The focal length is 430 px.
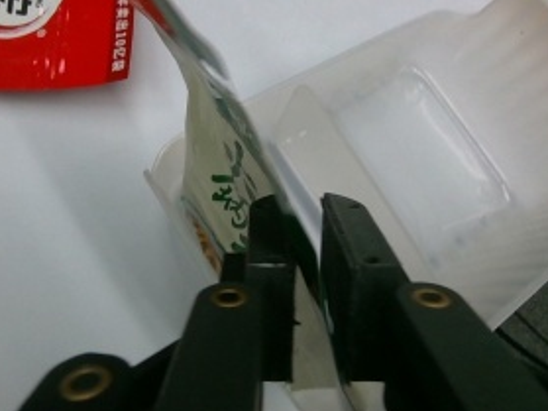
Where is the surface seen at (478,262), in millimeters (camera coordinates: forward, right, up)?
(275, 131, -37)

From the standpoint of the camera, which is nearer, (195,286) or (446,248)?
(195,286)

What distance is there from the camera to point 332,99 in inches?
11.40

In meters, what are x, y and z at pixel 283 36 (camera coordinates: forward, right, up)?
(0.294, 0.007, 0.117)

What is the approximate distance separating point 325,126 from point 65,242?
0.563 feet

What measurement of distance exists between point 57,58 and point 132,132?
5.8 centimetres

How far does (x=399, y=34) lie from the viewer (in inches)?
10.41

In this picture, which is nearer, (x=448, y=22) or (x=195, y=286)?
(x=195, y=286)

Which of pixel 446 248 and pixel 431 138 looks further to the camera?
pixel 431 138

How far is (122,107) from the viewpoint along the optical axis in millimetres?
253

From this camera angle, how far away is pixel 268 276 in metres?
0.080

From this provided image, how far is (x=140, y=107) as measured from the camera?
256mm

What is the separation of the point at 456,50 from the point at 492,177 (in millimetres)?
92

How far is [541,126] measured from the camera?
26.8cm

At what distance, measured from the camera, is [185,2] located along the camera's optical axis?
283 mm

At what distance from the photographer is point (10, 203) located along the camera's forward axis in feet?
0.732

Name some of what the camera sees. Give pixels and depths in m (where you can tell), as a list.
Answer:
- bin (539, 164): 0.281 m
- green pouch (219, 160)

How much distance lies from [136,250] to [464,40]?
242 mm
